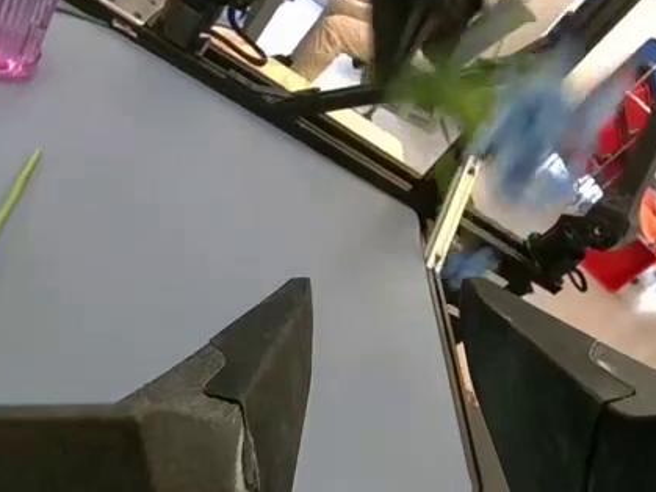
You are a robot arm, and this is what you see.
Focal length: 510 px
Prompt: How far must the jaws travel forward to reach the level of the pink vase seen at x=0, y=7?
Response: ~28.7 centimeters

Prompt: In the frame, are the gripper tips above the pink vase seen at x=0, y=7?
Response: no

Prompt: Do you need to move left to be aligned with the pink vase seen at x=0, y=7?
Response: yes

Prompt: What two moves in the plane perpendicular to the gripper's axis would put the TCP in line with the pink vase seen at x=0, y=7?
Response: 25.2 centimeters to the left; 7.2 centimeters up

